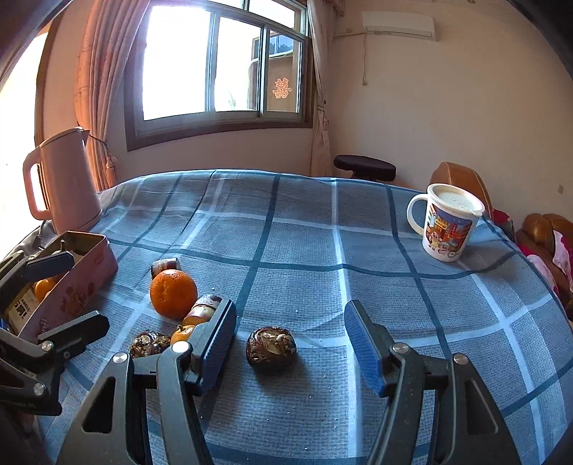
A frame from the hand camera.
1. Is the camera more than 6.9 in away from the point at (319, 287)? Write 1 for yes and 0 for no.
1
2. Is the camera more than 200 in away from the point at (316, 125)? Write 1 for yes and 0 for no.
0
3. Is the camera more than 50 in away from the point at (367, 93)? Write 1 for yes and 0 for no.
1
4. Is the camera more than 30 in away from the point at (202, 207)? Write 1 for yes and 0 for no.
0
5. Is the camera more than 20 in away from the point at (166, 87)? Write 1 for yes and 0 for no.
1
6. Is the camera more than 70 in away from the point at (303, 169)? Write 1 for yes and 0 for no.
1
